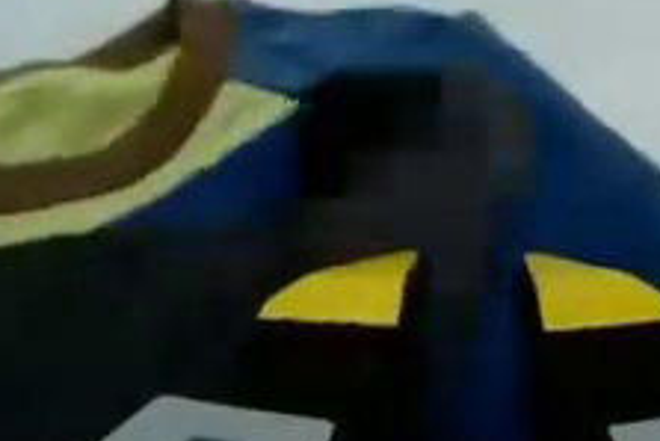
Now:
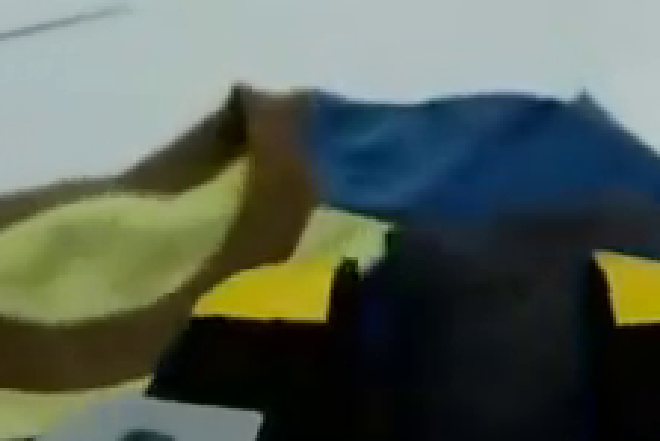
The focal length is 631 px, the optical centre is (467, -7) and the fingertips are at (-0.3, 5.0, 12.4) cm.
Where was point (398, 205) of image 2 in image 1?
[303, 87]
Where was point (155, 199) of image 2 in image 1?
[100, 73]
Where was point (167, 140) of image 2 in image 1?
[115, 34]
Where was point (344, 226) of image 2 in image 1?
[254, 98]
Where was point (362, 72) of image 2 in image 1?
out of view
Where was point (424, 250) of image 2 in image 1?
[321, 118]
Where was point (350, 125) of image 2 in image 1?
[270, 26]
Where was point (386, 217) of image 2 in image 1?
[293, 95]
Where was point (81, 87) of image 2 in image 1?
out of view
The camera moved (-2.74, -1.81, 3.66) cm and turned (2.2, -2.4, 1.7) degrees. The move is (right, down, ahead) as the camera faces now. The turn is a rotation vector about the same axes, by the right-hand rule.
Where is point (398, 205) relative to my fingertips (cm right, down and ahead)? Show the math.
Same point in image 1: (303, 87)
Lens distortion: small
With the camera's turn undone = (303, 87) rotated by (-2.2, 2.4, -1.7) degrees = (333, 115)
Parallax in y = 115 − 205 = -90 px
Pixels from centre = 115 − (-7) = 122 px
Depth = (focal length × move down − pixels from centre × move ahead) / parallax = (631 × (-1.81) − 122 × 3.66) / (-90) = (-1142.11 − 446.52) / (-90) = -1588.63 / (-90) = 17.7 cm
Right of the camera ≈ -2.1 cm
Down from the camera ≈ 6.2 cm
Offset = (right, down, depth) − fingertips = (-2.1, 6.2, 17.7) − (-0.3, 5.0, 12.4) = (-1.8, 1.2, 5.3) cm
Would the fingertips close on that exact spot? no
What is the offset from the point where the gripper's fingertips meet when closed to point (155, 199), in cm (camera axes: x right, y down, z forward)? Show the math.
Same point in image 1: (100, 73)
Lens distortion: too large to triangulate
Estimated depth ≈ 14.7 cm
Right of the camera ≈ -8.4 cm
Down from the camera ≈ 5.5 cm
Offset = (right, down, depth) − fingertips = (-8.4, 5.5, 14.7) − (-0.3, 5.0, 12.4) = (-8.1, 0.5, 2.3) cm
Would the fingertips close on that exact spot? no
